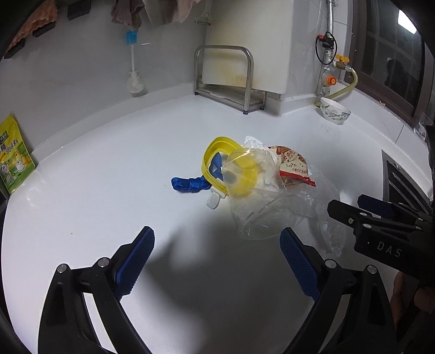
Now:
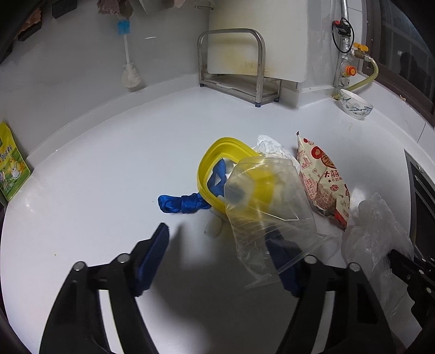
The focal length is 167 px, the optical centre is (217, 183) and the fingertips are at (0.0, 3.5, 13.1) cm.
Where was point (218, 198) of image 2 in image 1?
[217, 180]
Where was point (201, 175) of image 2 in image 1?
[205, 163]
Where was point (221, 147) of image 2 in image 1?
[218, 144]
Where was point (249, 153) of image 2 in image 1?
[238, 148]
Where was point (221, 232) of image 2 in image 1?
[218, 204]
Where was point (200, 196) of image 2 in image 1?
[204, 178]
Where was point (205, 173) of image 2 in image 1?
[207, 163]
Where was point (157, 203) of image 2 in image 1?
[170, 183]
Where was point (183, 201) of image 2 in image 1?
[190, 182]
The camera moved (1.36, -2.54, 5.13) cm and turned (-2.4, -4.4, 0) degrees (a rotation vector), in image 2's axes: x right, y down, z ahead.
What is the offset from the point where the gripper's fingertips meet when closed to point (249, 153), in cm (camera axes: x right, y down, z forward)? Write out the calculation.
Same point in image 1: (238, 148)
Lens distortion: small
Without the rotation = (238, 148) rotated by (2.4, 4.4, 0) degrees = (251, 140)
Shift in y = 140 - 153 = -13 px
Pixels from centre = 140 - 183 = -43 px
Depth = (focal length * move down - pixels from centre * move ahead) / shift = (167 * (-2.54) - (-43) * 5.13) / (-13) = (-424.18 - (-220.59)) / (-13) = -203.59 / (-13) = 15.7 cm
Right of the camera = (x - centre x) * depth / focal length = (249 - 217) * 15.7 / 167 = 3.0 cm
Down from the camera = (y - centre y) * depth / focal length = (153 - 183) * 15.7 / 167 = -2.8 cm
Offset = (right, down, depth) - fingertips = (3.0, -2.8, 15.7) - (0.0, 3.5, 13.1) = (3.0, -6.3, 2.6) cm
Between the fingers? no
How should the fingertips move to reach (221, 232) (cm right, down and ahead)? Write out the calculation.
Same point in image 1: (218, 204)
Lens distortion: small
Without the rotation = (218, 204) rotated by (2.4, 4.4, 0) degrees = (231, 197)
Shift in y = 197 - 232 = -35 px
Pixels from centre = 197 - 183 = 14 px
Depth = (focal length * move down - pixels from centre * move ahead) / shift = (167 * (-2.54) - 14 * 5.13) / (-35) = (-424.18 - 71.82) / (-35) = -496 / (-35) = 14.2 cm
Right of the camera = (x - centre x) * depth / focal length = (221 - 217) * 14.2 / 167 = 0.3 cm
Down from the camera = (y - centre y) * depth / focal length = (232 - 183) * 14.2 / 167 = 4.2 cm
Offset = (right, down, depth) - fingertips = (0.3, 4.2, 14.2) - (0.0, 3.5, 13.1) = (0.3, 0.7, 1.1) cm
Between the fingers? maybe
